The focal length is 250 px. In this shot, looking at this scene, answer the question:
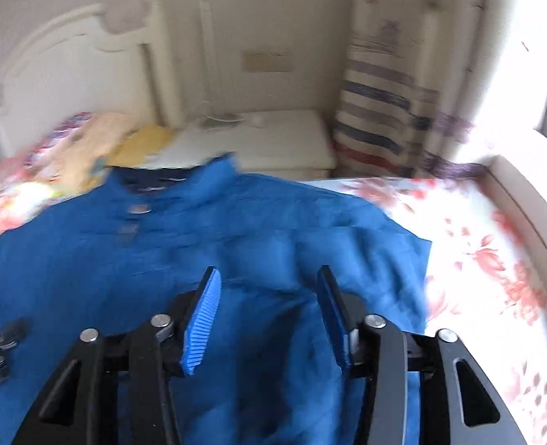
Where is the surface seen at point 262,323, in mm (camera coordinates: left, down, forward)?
(6, 58, 135)

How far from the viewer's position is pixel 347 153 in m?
0.657

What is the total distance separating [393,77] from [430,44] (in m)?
0.202

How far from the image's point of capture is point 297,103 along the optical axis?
2.891 ft

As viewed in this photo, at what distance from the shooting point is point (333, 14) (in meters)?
0.634

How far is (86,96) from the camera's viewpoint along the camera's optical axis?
789 millimetres

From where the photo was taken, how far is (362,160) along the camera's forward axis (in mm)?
637

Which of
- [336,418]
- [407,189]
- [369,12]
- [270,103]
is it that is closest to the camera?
[336,418]

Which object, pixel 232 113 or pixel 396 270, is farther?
pixel 232 113

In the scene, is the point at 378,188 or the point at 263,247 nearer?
the point at 263,247

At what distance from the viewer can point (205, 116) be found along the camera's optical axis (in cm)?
90.5

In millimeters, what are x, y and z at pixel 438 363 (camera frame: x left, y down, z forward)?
(-50, 44, 55)

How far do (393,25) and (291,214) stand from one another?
22.44 inches

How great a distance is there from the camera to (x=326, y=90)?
84.2 cm

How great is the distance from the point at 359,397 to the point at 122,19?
1201 millimetres

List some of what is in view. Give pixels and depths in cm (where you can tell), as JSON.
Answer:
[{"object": "jacket", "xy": [187, 248], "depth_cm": 18.8}, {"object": "window ledge", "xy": [532, 207]}]

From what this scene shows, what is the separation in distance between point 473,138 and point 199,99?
0.922 meters

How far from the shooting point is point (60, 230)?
0.231m
